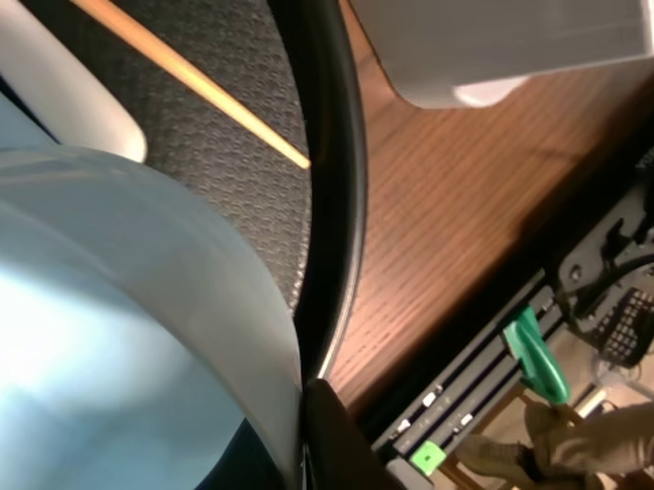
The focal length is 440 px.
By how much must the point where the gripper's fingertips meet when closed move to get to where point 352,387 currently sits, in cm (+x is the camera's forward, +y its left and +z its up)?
(13.9, -2.0, -4.1)

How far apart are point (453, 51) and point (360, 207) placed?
63mm

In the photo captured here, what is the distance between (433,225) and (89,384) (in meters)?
0.17

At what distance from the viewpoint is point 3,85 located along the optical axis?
0.388ft

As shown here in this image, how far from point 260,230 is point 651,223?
0.764ft

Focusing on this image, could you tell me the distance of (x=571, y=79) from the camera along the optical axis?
0.790 feet

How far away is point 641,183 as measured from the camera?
0.831 feet

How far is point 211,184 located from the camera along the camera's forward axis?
0.16 meters

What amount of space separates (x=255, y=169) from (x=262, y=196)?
0.01m

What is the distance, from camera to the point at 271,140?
16.8 cm

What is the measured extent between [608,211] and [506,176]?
61 millimetres

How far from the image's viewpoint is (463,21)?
0.14 m

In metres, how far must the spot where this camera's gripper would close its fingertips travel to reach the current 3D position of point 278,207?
0.10

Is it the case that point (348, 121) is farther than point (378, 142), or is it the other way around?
point (378, 142)

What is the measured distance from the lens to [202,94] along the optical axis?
15.1cm

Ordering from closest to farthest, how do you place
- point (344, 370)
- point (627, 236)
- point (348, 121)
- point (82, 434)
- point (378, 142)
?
point (82, 434), point (348, 121), point (378, 142), point (344, 370), point (627, 236)

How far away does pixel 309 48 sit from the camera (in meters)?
0.15

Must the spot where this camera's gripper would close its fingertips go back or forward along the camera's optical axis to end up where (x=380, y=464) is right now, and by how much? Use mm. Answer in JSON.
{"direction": "back", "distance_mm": 33}

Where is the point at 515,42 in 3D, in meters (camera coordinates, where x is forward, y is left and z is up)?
(0.132, -0.055, 0.059)

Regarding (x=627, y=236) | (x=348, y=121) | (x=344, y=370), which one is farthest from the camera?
(x=627, y=236)

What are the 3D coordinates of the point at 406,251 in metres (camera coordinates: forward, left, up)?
(0.223, -0.039, -0.003)

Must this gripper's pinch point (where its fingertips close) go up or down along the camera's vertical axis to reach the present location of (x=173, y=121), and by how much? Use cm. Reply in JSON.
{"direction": "up", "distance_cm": 7.7}

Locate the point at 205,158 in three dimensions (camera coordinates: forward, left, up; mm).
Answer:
(159, 45, 31)

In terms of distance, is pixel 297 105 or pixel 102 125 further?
pixel 297 105

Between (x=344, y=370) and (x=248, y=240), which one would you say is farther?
(x=344, y=370)

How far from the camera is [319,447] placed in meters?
0.07

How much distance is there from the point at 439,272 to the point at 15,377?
19.1 cm
